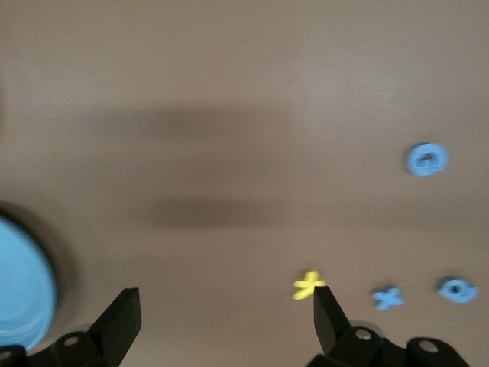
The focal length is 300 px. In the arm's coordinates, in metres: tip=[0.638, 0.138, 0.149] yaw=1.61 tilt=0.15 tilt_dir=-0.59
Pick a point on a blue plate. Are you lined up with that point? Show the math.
Blue plate: at (27, 283)
Spot straight below the gripper: (247, 207)
Gap right in the picture ~ -0.259 m
Gap up in the picture ~ -0.094 m
Picture right, in the arm's axes = (cos(yaw), sin(yaw)) = (cos(1.61), sin(1.61)) = (-0.039, 0.999)
Picture up, in the arm's axes = (-sin(yaw), cos(yaw)) = (-0.999, -0.039)
Move = gap right * picture right + gap up * picture up = -0.259 * (-0.039, 0.999) + (-0.094) * (-0.999, -0.039) = (0.104, -0.255) m
Goal = tip + move = (0.638, 0.138) + (0.104, -0.255) = (0.742, -0.117) m
Distance to move = sqrt(0.104**2 + (-0.255)**2) = 0.275 m
Lined up (within 0.02 m)? 0.275 >= 0.02, so no
